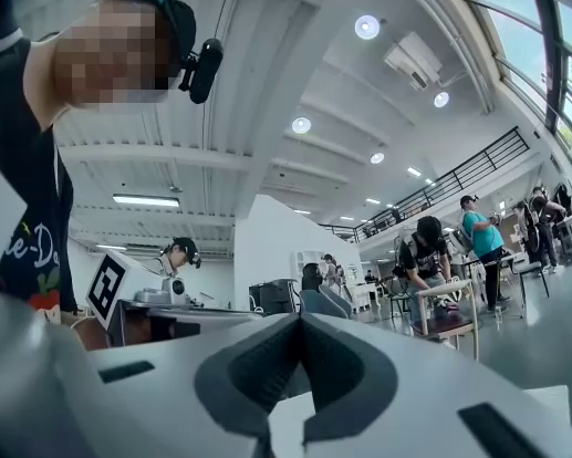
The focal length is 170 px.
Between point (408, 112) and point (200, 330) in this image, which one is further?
point (408, 112)

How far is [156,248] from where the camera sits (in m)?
4.303

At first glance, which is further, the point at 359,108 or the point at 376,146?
the point at 376,146

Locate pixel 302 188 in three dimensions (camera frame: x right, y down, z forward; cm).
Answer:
(71.7, -178.5, 721.1)

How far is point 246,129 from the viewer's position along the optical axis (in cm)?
178.4

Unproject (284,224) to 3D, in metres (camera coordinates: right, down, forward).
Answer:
(-0.031, -0.129, 4.282)

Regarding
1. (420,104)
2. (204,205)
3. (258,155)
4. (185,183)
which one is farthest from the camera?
(420,104)

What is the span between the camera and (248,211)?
313.0cm

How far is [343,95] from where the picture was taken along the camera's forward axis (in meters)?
3.844

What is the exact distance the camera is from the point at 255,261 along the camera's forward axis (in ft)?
11.095

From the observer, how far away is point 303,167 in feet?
20.224

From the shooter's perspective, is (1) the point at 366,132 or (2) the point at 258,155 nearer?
(2) the point at 258,155

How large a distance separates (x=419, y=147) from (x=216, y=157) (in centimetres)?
628.3

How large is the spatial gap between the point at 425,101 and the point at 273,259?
6468mm

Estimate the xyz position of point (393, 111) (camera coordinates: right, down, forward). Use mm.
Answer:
(3364, -3842, 4097)

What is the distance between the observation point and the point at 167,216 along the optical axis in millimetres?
3241

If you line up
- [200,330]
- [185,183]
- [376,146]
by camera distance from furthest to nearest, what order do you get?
[376,146]
[185,183]
[200,330]

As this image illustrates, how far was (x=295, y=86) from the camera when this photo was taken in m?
1.185

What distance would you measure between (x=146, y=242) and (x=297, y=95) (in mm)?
5246

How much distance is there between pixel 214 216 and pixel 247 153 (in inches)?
76.54

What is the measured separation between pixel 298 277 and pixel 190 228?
2905 mm

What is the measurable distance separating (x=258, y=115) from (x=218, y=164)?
2.549 ft

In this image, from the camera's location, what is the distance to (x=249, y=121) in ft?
5.499
